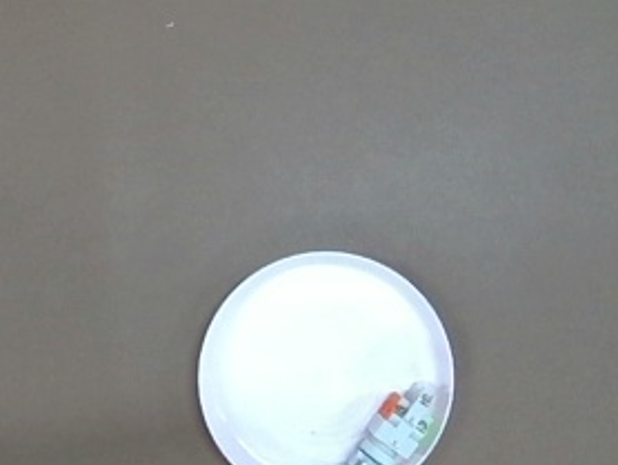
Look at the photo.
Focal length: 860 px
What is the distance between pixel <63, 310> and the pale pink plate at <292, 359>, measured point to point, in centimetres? I'd say 17.5 cm.
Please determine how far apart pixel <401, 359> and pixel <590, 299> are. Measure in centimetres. ~14.6 cm
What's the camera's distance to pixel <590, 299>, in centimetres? The camera is 65.4 cm from pixel <590, 299>.
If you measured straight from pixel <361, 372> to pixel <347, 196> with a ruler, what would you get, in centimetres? Approximately 13.0 cm.
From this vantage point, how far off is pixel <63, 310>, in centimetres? Roughly 63.0 cm from the viewpoint.
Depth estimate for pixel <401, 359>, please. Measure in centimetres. Around 63.7 cm.
